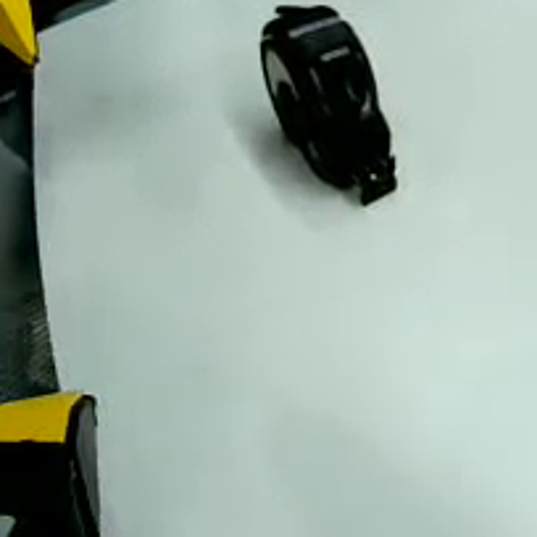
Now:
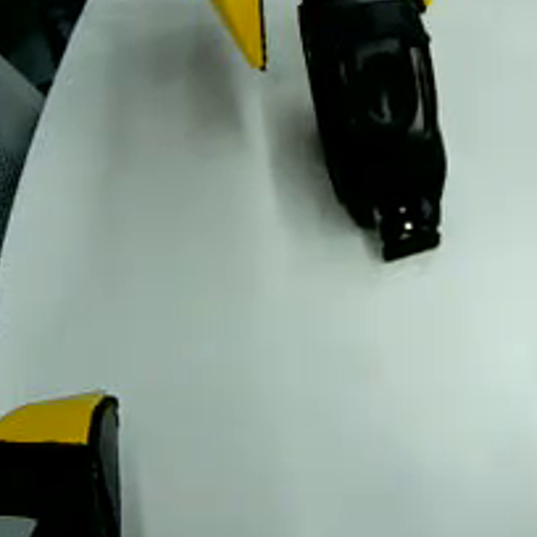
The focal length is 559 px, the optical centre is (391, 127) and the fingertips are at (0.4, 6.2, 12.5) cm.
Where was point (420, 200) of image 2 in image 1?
[378, 159]
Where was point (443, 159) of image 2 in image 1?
[387, 129]
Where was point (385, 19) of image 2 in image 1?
[337, 35]
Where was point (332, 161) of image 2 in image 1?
[308, 145]
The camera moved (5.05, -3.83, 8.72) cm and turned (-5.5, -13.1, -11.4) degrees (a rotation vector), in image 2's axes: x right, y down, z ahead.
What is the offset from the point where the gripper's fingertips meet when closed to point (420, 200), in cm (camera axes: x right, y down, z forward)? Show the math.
In image 1: (378, 159)
Lens distortion: small
Corrected for the turn = (378, 159) rotated by (5.5, 13.1, 11.4) degrees = (506, 115)
Disparity in x = 506 - 420 = 86 px
Pixels from centre = 506 - 391 = 115 px
Depth = (focal length · move right - pixels from centre · move ahead) / disparity = (559 · 5.05 - 115 · 8.72) / 86 = (2822.95 - 1002.8) / 86 = 1820.15 / 86 = 21.2 cm
Right of the camera = (x - centre x) · depth / focal length = (420 - 391) · 21.2 / 559 = 1.1 cm
Down from the camera = (y - centre y) · depth / focal length = (200 - 127) · 21.2 / 559 = 2.8 cm
Offset = (right, down, depth) - fingertips = (1.1, 2.8, 21.2) - (0.4, 6.2, 12.5) = (0.7, -3.4, 8.7) cm
Between the fingers? no
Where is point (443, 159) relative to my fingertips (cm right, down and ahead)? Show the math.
In image 1: (387, 129)
Lens distortion: small
Corrected for the turn = (387, 129) rotated by (5.5, 13.1, 11.4) degrees = (521, 87)
Disparity in x = 521 - 443 = 78 px
Pixels from centre = 521 - 391 = 130 px
Depth = (focal length · move right - pixels from centre · move ahead) / disparity = (559 · 5.05 - 130 · 8.72) / 78 = (2822.95 - 1133.6) / 78 = 1689.35 / 78 = 21.7 cm
Right of the camera = (x - centre x) · depth / focal length = (443 - 391) · 21.7 / 559 = 2.0 cm
Down from the camera = (y - centre y) · depth / focal length = (159 - 127) · 21.7 / 559 = 1.2 cm
Offset = (right, down, depth) - fingertips = (2.0, 1.2, 21.7) - (0.4, 6.2, 12.5) = (1.6, -5.0, 9.2) cm
Between the fingers? no
